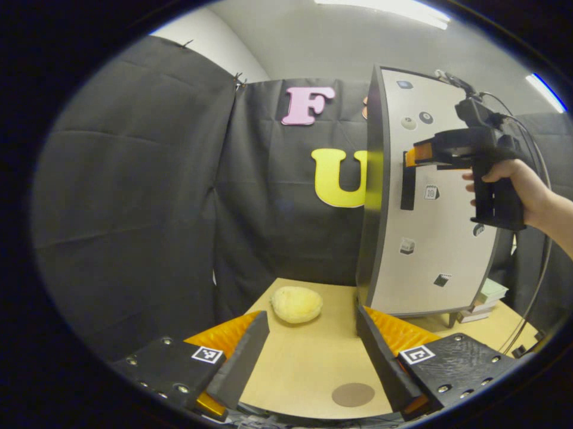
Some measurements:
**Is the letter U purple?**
No, it's yellow

**Which has the lower depth value, point 307,243 or the handle located at 407,187?**
the handle located at 407,187

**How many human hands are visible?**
One

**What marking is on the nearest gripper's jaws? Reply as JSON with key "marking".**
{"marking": "black-and-white square tags"}

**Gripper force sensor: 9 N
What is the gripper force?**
9 N

